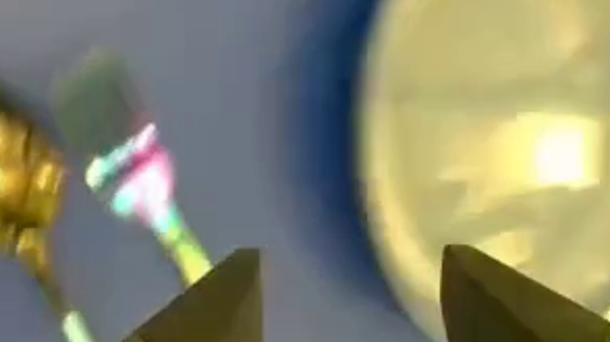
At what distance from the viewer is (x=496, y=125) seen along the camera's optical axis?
13.47 inches

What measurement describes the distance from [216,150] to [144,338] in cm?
19.2

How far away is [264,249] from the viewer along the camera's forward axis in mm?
281

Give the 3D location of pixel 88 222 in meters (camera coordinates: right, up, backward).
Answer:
(-0.079, -0.019, -0.243)

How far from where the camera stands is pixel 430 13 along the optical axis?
310 mm

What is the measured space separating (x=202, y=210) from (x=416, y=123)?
0.367 ft

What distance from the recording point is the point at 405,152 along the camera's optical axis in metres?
0.314

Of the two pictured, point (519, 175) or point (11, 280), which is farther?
point (519, 175)

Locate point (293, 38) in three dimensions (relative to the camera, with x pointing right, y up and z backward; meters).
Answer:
(-0.005, 0.054, -0.273)

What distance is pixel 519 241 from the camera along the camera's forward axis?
0.362m

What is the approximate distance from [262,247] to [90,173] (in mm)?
78

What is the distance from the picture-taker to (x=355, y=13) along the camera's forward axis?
0.288 meters

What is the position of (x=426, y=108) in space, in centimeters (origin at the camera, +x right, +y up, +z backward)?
(5.7, 2.9, -31.8)

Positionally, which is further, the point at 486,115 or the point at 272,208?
the point at 486,115

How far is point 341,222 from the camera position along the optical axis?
0.299 m

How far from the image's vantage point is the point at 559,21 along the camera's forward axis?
354 mm

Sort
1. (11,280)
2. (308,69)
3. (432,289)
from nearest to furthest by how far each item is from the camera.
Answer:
(11,280) < (308,69) < (432,289)

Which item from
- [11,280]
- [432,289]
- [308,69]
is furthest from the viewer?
[432,289]

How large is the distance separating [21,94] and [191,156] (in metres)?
0.066

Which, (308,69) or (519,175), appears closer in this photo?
(308,69)

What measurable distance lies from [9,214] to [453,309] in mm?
172

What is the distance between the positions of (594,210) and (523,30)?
0.118 m

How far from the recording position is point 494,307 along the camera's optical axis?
0.278 feet
